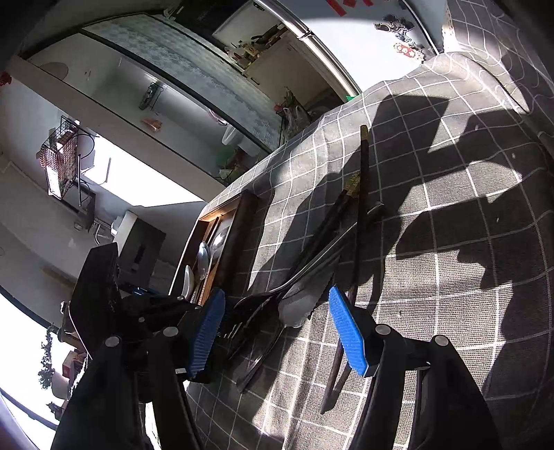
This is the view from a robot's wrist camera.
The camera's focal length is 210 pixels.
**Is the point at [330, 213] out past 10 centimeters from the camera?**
yes

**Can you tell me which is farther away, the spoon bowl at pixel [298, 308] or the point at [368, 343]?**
the spoon bowl at pixel [298, 308]

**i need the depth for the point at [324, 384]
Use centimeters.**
12.0 centimeters

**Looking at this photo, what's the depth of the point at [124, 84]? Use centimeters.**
169.9 centimeters

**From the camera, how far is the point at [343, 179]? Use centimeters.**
20.6 centimeters

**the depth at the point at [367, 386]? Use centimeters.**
9.8 centimeters

